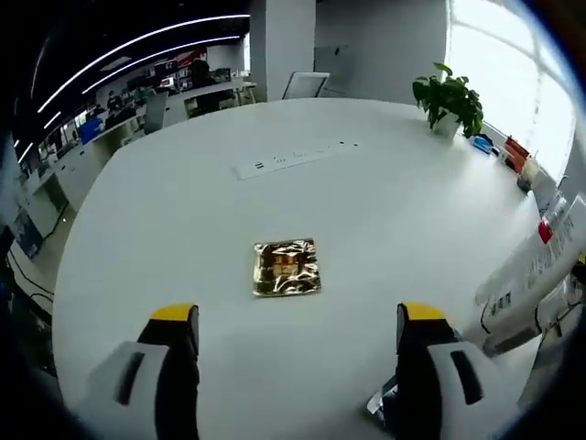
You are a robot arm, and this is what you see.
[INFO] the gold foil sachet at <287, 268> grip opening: 6.5 centimetres
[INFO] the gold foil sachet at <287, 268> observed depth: 18.9 centimetres
